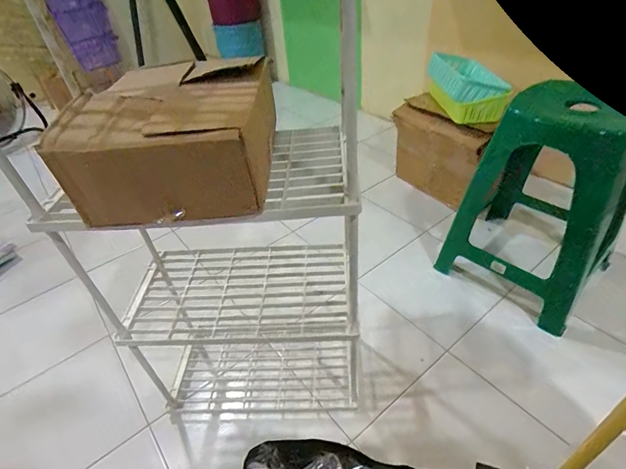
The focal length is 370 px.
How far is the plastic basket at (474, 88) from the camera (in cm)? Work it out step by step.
Endpoints: (428, 88), (512, 88)
Physical size ≈ 24.9 cm
Apparent size = 512 - 428 = 84 px
Depth = focal length · physical size / apparent size = 370 · 24.9 / 84 = 109.7 cm
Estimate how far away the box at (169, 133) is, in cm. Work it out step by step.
Endpoints: (34, 148), (274, 129)
Physical size ≈ 29.3 cm
Apparent size = √((274 - 34)² + (148 - 129)²) = 241 px
Depth = focal length · physical size / apparent size = 370 · 29.3 / 241 = 45.0 cm
